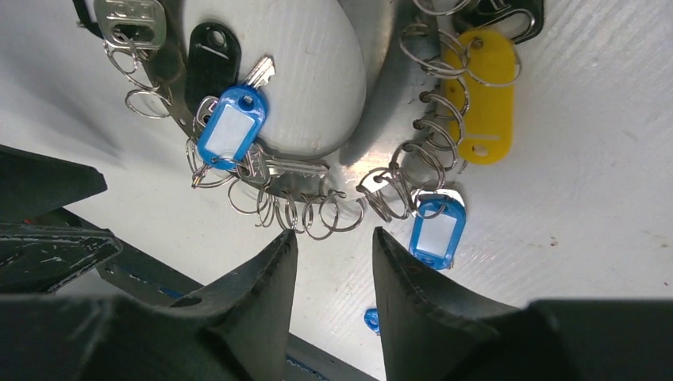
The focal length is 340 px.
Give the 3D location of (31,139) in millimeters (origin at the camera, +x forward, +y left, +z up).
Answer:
(255, 230, 41)

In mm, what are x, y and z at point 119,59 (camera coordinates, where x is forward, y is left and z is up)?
(170, 109, 68)

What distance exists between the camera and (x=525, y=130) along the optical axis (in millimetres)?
121

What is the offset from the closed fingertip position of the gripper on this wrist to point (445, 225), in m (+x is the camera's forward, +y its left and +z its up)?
(0.006, -0.051, 0.003)

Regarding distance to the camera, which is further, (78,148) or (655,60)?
(78,148)

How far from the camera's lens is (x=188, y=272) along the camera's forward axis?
0.301 metres

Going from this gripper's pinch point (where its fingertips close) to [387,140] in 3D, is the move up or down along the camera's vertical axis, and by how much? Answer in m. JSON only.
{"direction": "up", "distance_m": 0.040}

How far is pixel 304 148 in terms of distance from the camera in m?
0.163

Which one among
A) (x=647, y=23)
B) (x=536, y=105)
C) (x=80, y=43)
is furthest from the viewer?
(x=80, y=43)

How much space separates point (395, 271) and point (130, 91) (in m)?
0.173

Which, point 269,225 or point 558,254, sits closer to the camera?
point 558,254

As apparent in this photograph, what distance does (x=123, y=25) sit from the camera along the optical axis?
139mm

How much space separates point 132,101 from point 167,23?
63 mm

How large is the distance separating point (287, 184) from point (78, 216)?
0.251m

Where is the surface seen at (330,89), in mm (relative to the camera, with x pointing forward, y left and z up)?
(139, 3, 42)

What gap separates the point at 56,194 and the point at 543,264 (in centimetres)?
26.9

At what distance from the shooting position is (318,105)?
0.146m

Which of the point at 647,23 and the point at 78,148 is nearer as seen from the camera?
the point at 647,23

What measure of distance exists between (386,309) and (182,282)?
27.4 cm

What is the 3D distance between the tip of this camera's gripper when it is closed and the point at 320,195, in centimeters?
3.3

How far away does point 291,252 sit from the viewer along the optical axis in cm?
12.4

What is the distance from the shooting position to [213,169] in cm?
19.8

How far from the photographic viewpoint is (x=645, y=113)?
4.13 inches

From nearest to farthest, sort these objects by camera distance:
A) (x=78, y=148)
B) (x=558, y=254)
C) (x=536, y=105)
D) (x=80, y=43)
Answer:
(x=536, y=105), (x=558, y=254), (x=80, y=43), (x=78, y=148)

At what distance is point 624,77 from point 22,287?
0.237 meters

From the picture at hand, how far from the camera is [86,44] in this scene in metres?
0.174

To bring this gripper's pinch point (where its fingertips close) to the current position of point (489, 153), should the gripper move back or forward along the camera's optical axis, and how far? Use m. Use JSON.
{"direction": "back", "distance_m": 0.024}
